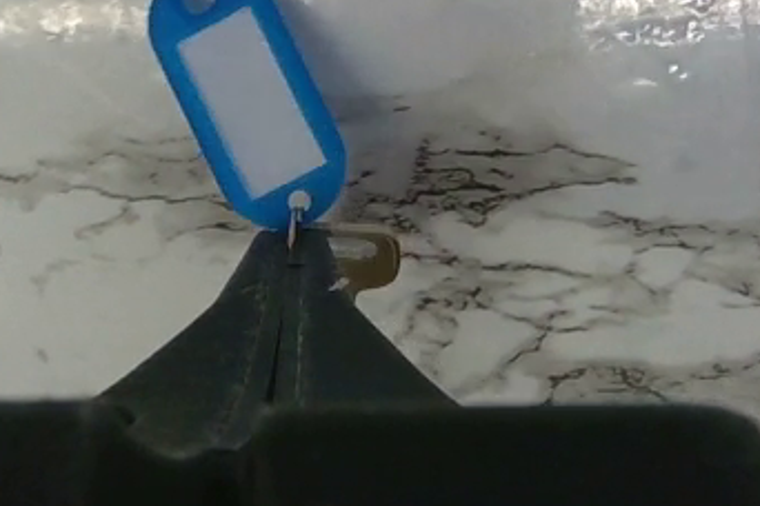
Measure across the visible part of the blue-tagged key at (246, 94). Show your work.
True span ≈ 2.2 cm
Opposite edges: (190, 123), (303, 66)
Apparent span = √((303 - 190)² + (123 - 66)²) = 127 px
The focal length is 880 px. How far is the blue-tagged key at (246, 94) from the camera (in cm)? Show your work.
Depth = focal length · true span / apparent span = 880 · 2.2 / 127 = 15.2 cm
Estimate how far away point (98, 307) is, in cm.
19.3
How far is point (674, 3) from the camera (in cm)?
14.3
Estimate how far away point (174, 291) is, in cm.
18.7
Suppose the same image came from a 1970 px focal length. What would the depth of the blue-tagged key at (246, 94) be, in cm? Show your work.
Depth = focal length · true span / apparent span = 1970 · 2.2 / 127 = 34.1 cm
